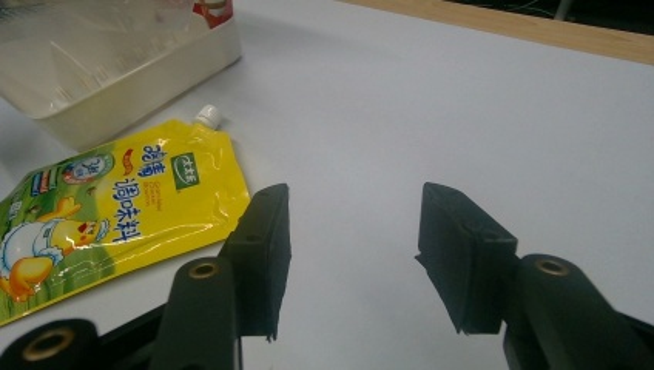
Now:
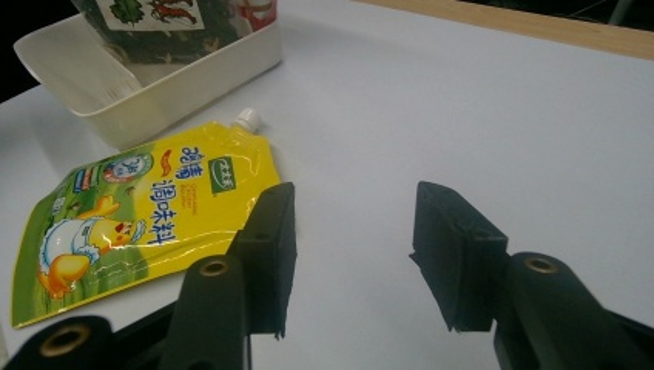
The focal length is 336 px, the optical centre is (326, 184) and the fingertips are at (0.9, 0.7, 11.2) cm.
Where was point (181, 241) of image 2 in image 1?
[146, 237]
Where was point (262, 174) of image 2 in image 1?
[225, 169]
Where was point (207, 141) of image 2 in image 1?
[168, 138]
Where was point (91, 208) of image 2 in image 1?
[51, 211]
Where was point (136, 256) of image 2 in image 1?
[101, 255]
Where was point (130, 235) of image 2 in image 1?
[94, 234]
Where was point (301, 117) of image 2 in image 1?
[262, 113]
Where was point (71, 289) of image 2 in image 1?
[35, 291]
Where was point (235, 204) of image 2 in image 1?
[199, 198]
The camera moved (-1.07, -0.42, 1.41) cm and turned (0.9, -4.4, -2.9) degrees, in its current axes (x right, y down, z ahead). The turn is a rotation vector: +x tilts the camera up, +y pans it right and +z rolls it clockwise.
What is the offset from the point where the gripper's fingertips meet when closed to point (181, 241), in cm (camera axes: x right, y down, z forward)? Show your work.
In image 1: (146, 237)
Lens distortion: small
Corrected for the turn = (146, 237) rotated by (-0.9, 4.4, 2.9) degrees = (175, 232)
Disparity in y = 232 - 241 = -9 px, too small to triangulate
Depth by eye ≈ 23.5 cm
Right of the camera = (x - centre x) · depth / focal length = (181 - 326) · 23.5 / 336 = -10.1 cm
Down from the camera = (y - centre y) · depth / focal length = (241 - 184) · 23.5 / 336 = 4.0 cm
Offset = (right, down, depth) - fingertips = (-10.1, 4.0, 23.5) - (0.9, 0.7, 11.2) = (-11.0, 3.3, 12.3) cm
Between the fingers? no
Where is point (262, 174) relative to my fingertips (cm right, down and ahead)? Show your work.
In image 1: (225, 169)
Lens distortion: small
Corrected for the turn = (225, 169) rotated by (-0.9, 4.4, 2.9) degrees = (253, 170)
Disparity in x = 253 - 262 = -9 px, too small to triangulate
Depth by eye ≈ 27.0 cm
Right of the camera = (x - centre x) · depth / focal length = (262 - 326) · 27.0 / 336 = -5.1 cm
Down from the camera = (y - centre y) · depth / focal length = (174 - 184) · 27.0 / 336 = -0.8 cm
Offset = (right, down, depth) - fingertips = (-5.1, -0.8, 27.0) - (0.9, 0.7, 11.2) = (-6.0, -1.5, 15.8) cm
Between the fingers? no
